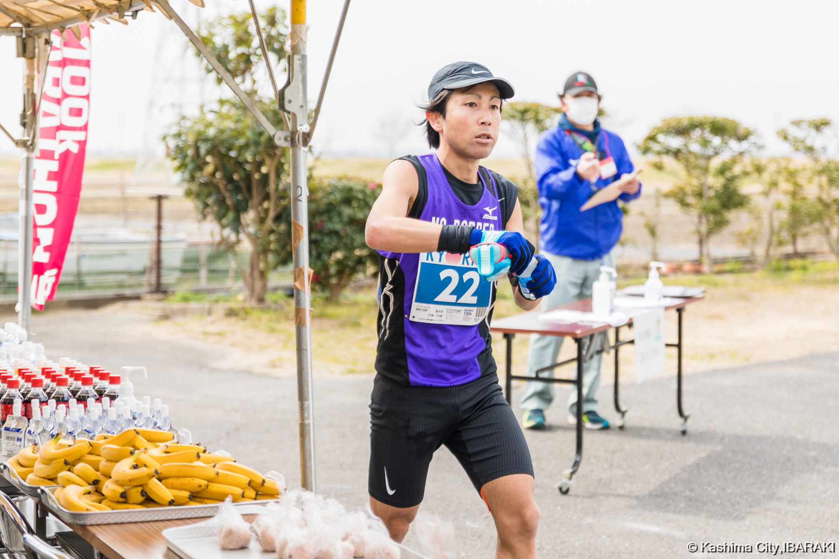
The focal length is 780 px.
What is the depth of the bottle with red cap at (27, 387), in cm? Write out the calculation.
Endpoints: (35, 374), (23, 401)
Actual size: about 12.5 cm
Size in the image = sqrt((35 - 23)^2 + (401 - 374)^2) = 30 px
Depth = focal length * actual size / size in the image = 780 * 12.5 / 30 = 325.0 cm
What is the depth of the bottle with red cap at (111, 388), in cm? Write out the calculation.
Endpoints: (115, 374), (109, 402)
Actual size: about 11.8 cm
Size in the image = sqrt((115 - 109)^2 + (402 - 374)^2) = 29 px
Depth = focal length * actual size / size in the image = 780 * 11.8 / 29 = 317.4 cm
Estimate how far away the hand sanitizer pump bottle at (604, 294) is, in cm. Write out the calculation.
Endpoints: (606, 266), (600, 316)
Actual size: about 33.4 cm
Size in the image = sqrt((606 - 600)^2 + (316 - 266)^2) = 50 px
Depth = focal length * actual size / size in the image = 780 * 33.4 / 50 = 521.0 cm
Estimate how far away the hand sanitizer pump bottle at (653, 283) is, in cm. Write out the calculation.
Endpoints: (655, 261), (652, 301)
Actual size: about 30.5 cm
Size in the image = sqrt((655 - 652)^2 + (301 - 261)^2) = 40 px
Depth = focal length * actual size / size in the image = 780 * 30.5 / 40 = 594.8 cm
